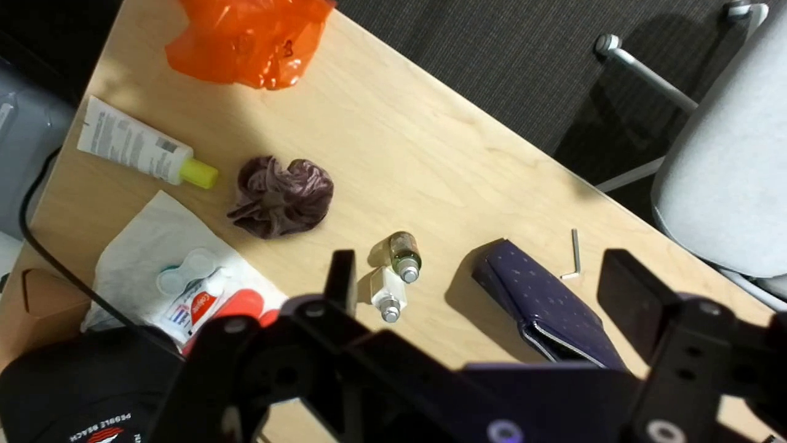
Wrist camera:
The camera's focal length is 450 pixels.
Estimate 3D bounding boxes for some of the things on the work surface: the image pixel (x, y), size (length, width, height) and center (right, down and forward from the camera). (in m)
small glass bottle: [406, 261], [0.026, 0.025, 0.079], [0.011, 0.030, 0.446] m
purple velvet scrunchie: [273, 202], [0.093, 0.075, 0.038], [-0.108, -0.023, 0.439] m

